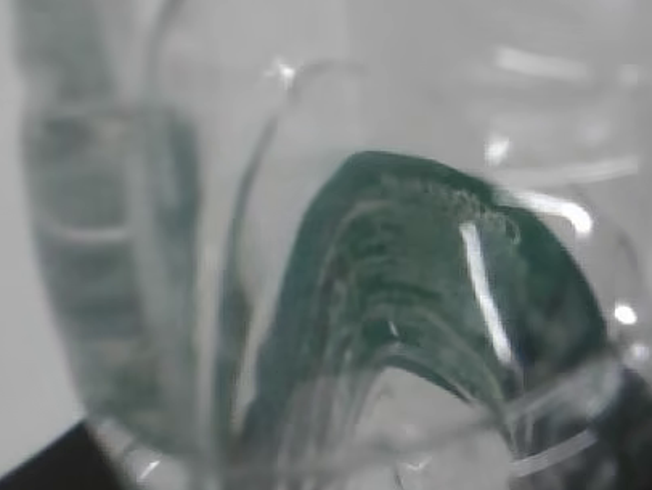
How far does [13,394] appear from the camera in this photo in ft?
1.109

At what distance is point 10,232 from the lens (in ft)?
1.113

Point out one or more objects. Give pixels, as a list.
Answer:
- bottle (365,209)

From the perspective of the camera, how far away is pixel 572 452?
98 millimetres

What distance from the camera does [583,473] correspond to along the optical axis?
92 mm

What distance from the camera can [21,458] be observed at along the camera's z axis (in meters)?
0.343
